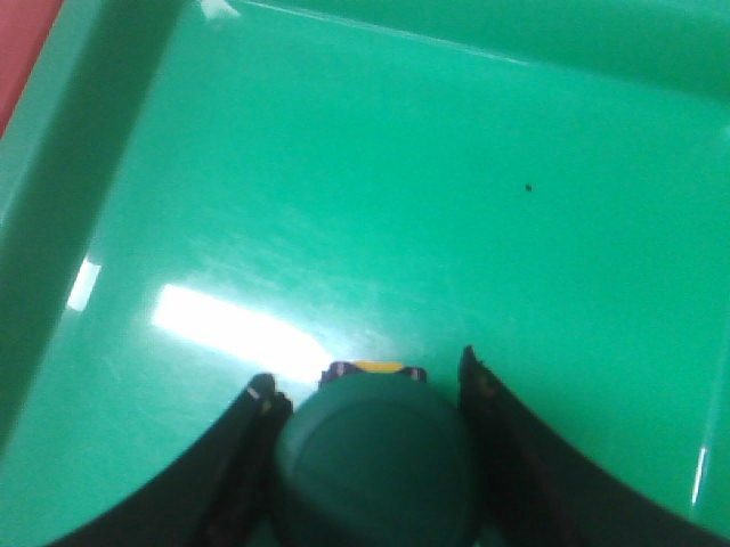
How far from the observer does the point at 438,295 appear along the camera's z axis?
0.189 meters

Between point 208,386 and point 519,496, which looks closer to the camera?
point 519,496

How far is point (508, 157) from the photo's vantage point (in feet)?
0.648

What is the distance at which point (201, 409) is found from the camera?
18.4 centimetres

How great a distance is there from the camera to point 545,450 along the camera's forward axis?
0.081 metres

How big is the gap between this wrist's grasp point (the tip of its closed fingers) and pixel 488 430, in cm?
3.0

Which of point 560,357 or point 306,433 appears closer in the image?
point 306,433

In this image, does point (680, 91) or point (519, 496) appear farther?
point (680, 91)

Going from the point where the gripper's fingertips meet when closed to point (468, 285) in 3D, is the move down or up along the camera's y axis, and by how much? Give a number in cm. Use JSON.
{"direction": "up", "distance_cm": 2.3}

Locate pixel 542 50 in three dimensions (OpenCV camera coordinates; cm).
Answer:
(6.2, -7.2, 19.5)

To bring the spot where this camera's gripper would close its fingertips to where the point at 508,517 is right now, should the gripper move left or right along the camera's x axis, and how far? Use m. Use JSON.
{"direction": "right", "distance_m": 0.019}

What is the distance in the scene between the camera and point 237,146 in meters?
0.206

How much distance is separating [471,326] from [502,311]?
11 millimetres

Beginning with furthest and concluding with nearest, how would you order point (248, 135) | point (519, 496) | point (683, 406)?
point (248, 135)
point (683, 406)
point (519, 496)

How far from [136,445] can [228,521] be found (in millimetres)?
124

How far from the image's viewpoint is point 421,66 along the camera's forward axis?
207 millimetres

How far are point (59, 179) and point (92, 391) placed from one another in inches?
2.79

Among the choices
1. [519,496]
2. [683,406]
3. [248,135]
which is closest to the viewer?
[519,496]

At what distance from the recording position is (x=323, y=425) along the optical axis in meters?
0.091

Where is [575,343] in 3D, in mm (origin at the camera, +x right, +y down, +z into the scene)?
(69, 27, 183)

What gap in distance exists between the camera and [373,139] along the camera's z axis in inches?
7.97

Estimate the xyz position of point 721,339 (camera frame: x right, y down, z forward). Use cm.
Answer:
(11.5, 2.5, 18.1)

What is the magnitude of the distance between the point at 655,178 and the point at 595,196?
0.021 meters

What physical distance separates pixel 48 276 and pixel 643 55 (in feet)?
0.687

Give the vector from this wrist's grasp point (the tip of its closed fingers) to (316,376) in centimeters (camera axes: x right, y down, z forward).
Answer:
(-1.8, 0.6, 6.9)

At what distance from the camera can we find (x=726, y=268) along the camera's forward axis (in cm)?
18.5
